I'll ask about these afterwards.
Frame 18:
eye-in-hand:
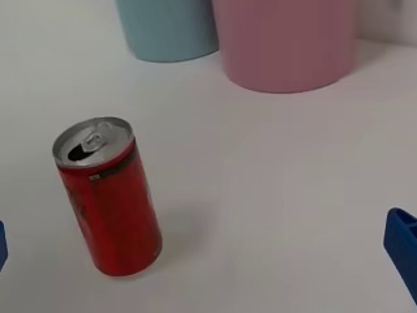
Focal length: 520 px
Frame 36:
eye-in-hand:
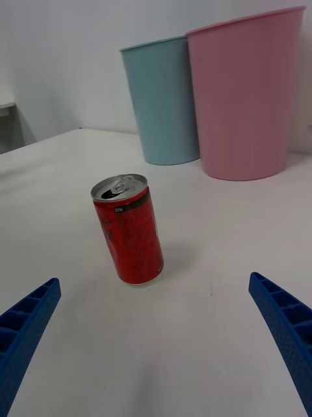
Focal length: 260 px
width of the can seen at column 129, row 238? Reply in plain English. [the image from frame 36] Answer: Roughly 0.049 m.
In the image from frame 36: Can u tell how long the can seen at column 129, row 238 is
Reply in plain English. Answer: I'd say 0.110 m.
